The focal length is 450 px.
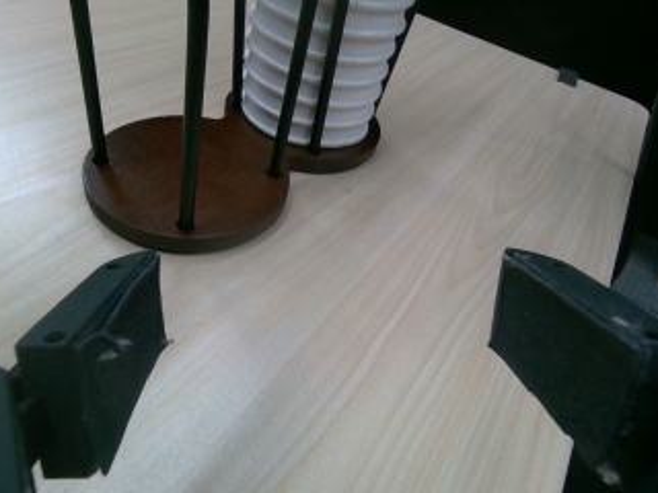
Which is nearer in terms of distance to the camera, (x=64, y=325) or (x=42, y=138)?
(x=64, y=325)

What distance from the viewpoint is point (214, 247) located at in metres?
0.208

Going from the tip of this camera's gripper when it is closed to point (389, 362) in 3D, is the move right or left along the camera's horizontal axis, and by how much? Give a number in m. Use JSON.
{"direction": "right", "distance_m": 0.027}

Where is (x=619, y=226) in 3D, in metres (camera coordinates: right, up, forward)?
(0.197, 0.013, 0.323)

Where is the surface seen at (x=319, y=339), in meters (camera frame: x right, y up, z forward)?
(-0.004, -0.040, 0.193)

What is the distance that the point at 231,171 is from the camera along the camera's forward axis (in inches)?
9.42

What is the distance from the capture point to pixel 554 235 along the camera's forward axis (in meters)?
0.295

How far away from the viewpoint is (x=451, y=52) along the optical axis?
49.9cm

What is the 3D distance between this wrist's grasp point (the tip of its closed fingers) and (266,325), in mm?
85

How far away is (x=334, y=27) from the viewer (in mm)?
218

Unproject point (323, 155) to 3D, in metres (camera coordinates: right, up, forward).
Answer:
(-0.004, 0.056, 0.273)

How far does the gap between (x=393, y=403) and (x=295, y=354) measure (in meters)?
0.044

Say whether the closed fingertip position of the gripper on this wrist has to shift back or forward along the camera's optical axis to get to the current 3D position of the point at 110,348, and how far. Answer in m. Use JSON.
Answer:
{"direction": "back", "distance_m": 0.042}

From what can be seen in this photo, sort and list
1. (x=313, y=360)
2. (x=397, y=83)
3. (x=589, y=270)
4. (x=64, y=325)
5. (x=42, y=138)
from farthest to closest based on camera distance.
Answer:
(x=397, y=83)
(x=589, y=270)
(x=42, y=138)
(x=313, y=360)
(x=64, y=325)

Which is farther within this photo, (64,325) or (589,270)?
(589,270)

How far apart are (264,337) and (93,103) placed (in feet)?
0.431

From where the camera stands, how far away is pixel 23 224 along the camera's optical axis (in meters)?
0.194

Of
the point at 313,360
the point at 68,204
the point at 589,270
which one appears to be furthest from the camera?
the point at 589,270

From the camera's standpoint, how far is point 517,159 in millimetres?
357

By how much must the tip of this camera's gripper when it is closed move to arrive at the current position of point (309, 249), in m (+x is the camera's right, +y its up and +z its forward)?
(-0.009, 0.006, 0.116)

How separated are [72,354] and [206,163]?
0.190 meters

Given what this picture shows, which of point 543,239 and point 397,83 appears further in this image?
point 397,83

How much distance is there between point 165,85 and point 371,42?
0.159m

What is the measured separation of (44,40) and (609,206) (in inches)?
17.18

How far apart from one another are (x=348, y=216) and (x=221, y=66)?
185 mm

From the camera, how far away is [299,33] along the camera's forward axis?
0.637 ft

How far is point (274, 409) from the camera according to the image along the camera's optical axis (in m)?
0.166
